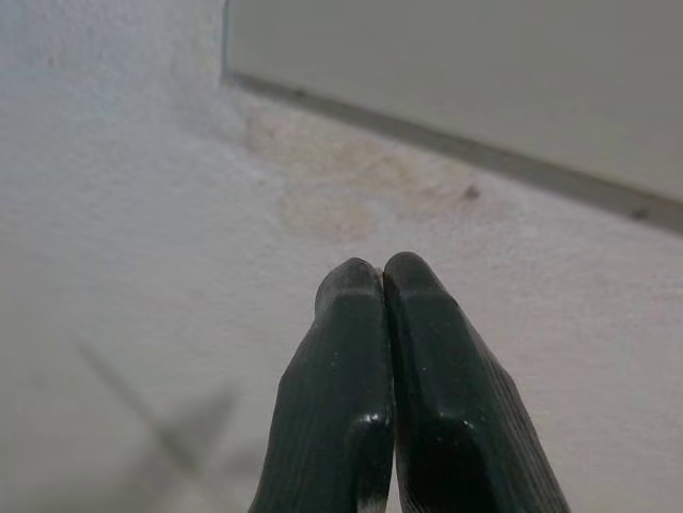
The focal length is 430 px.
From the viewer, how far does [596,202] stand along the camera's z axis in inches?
4.86

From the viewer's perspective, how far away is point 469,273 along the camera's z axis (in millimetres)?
150

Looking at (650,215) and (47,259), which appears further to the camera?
(47,259)

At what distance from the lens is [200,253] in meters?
0.17

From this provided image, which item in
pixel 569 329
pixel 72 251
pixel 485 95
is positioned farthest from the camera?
pixel 72 251

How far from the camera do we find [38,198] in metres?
0.18

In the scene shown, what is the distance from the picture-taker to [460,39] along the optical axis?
108mm

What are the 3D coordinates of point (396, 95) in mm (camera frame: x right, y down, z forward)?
(16, -43, 122)

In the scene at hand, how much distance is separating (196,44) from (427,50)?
0.223 ft

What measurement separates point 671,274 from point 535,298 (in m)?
0.04

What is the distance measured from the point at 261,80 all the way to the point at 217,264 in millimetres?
77

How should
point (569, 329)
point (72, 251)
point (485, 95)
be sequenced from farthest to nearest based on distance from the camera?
1. point (72, 251)
2. point (569, 329)
3. point (485, 95)

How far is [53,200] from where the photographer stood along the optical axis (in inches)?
6.99

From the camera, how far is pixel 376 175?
0.459 ft

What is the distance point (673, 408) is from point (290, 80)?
0.575 ft

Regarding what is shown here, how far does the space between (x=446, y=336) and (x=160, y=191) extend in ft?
0.43

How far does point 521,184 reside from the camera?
0.416 ft

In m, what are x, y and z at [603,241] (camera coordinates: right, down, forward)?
(0.079, -0.002, 0.129)

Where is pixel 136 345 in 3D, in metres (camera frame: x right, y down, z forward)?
(-0.101, 0.048, 0.216)

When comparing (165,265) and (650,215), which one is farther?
(165,265)

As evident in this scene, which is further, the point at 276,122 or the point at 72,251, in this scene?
the point at 72,251

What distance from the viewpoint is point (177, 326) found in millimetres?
201

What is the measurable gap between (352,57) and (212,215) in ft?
0.26
